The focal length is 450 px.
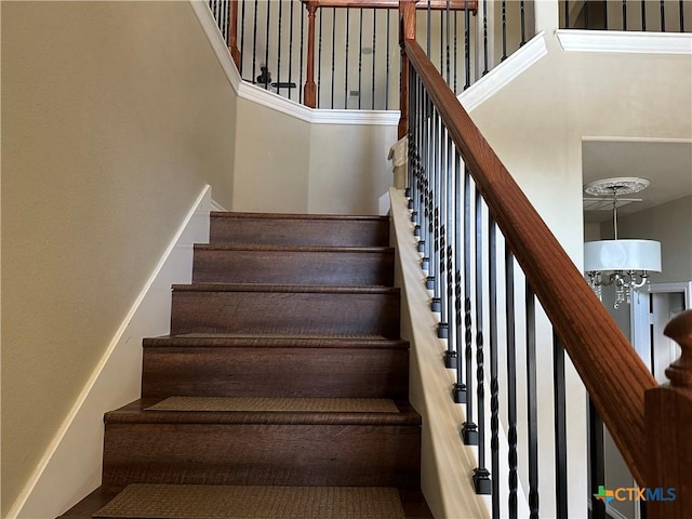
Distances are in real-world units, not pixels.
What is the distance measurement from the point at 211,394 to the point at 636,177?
10.5 feet

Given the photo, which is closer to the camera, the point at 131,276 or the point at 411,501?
the point at 411,501

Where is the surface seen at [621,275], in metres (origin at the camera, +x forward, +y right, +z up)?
(3.43, 2.09, -0.12)

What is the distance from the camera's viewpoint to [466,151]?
1064mm

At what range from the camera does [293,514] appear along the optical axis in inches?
40.3

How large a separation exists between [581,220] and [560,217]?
103mm

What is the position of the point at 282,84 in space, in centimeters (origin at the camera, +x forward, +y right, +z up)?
(441, -62, 170)

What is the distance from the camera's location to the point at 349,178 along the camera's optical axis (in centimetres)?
362

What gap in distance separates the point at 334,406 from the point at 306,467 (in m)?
0.18

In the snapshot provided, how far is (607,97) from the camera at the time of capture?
7.92 feet

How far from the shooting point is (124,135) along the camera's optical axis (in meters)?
1.33

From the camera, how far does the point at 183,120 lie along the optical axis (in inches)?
72.1

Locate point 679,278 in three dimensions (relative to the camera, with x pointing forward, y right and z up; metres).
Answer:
(3.83, 2.82, -0.16)

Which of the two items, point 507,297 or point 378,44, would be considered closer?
point 507,297

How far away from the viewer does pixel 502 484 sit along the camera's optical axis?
992 millimetres

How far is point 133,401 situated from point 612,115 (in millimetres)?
2602

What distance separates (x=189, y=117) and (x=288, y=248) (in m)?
0.69

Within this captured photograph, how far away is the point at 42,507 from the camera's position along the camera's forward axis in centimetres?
94

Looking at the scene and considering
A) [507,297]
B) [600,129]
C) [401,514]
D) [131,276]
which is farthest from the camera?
[600,129]

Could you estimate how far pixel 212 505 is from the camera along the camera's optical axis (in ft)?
3.45

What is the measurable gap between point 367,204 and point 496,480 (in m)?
2.88

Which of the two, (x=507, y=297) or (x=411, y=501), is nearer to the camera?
(x=507, y=297)

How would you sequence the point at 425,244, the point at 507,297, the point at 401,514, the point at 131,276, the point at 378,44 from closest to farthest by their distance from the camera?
the point at 507,297 < the point at 401,514 < the point at 131,276 < the point at 425,244 < the point at 378,44
